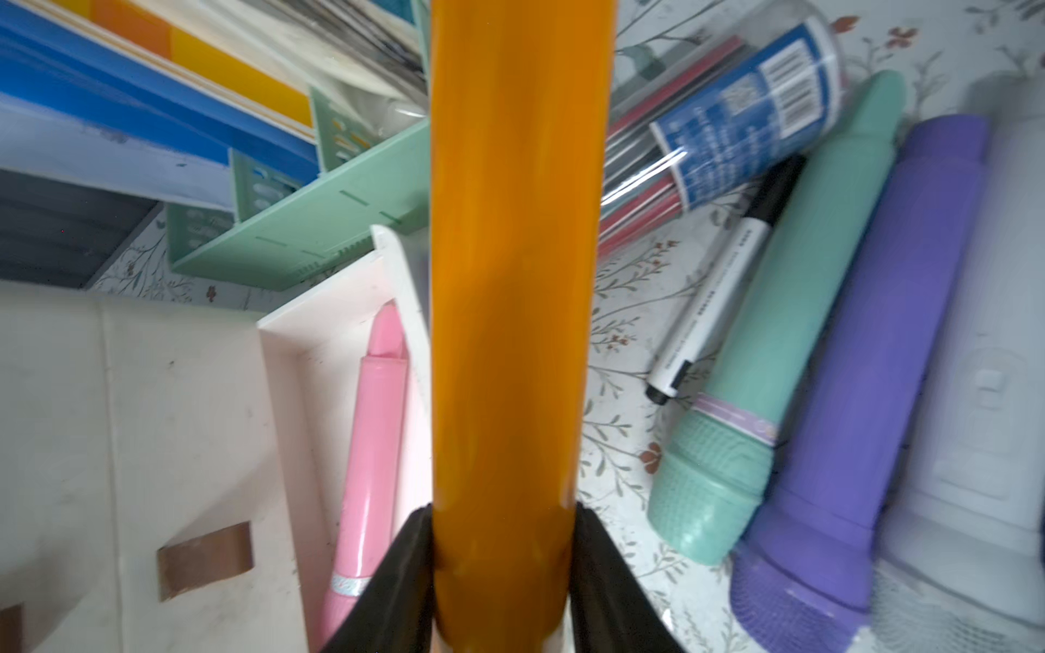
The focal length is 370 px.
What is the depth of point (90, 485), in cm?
15.5
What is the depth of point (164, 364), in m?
0.194
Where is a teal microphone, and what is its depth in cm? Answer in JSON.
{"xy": [709, 481], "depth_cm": 16.8}
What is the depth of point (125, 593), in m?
0.153
